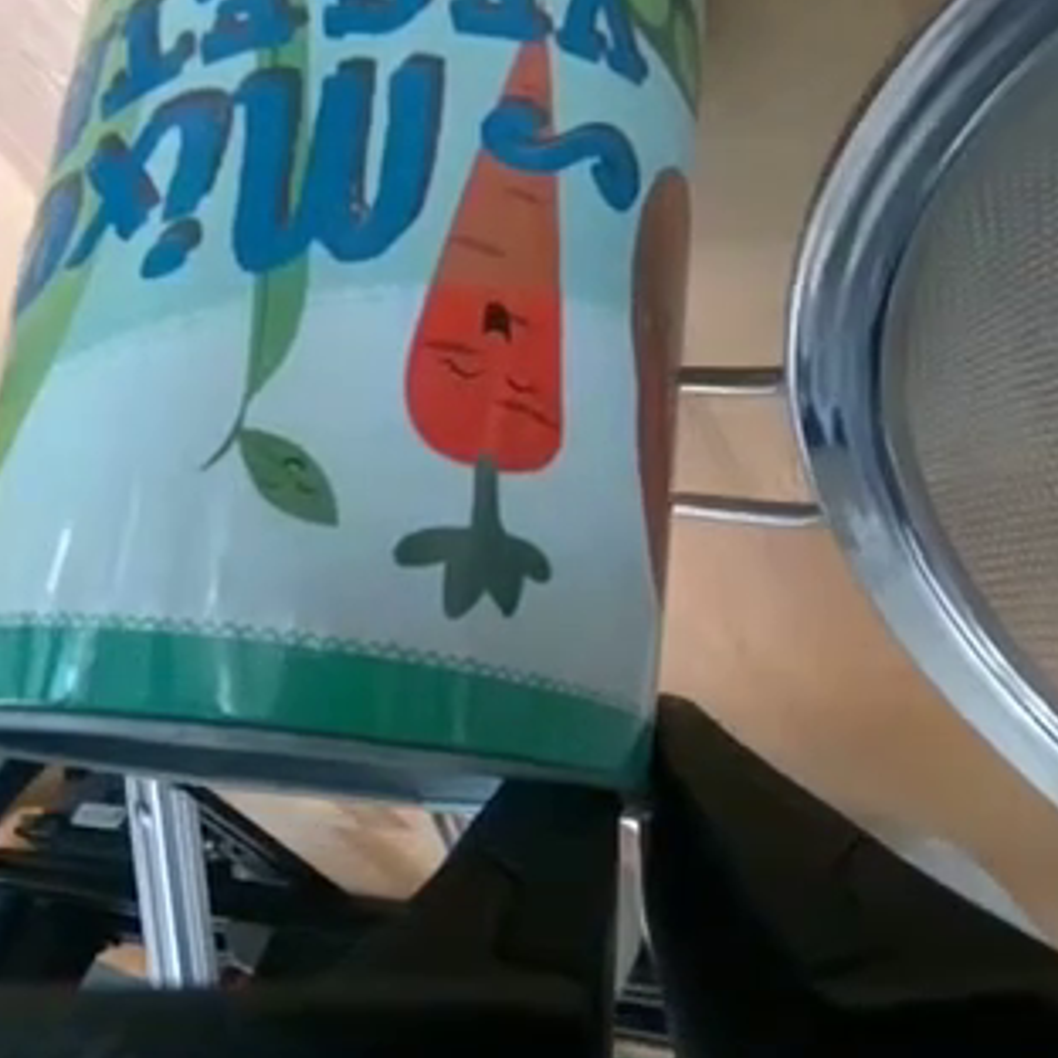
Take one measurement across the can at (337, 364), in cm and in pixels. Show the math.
Actual size ≈ 5.5 cm
Edges: (11, 340), (674, 389)
Size in pixels = √((674 - 11)² + (389 - 340)²) = 665 px
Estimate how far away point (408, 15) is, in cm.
8.6
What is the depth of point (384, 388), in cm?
8.0
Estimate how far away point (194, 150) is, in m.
0.084
